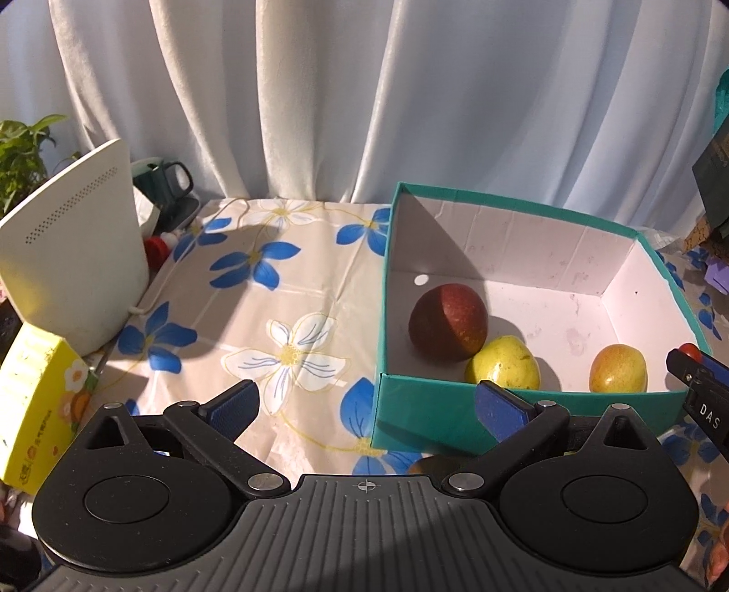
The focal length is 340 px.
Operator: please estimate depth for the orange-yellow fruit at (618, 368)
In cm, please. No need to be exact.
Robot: Estimated at 23 cm.
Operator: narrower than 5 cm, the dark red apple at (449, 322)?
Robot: no
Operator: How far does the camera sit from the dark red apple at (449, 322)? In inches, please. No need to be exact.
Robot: Looks like 10 in.
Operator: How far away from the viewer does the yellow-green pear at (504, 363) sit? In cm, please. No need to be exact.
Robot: It's about 23 cm away.
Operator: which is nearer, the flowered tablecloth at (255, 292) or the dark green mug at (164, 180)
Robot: The flowered tablecloth is nearer the lens.
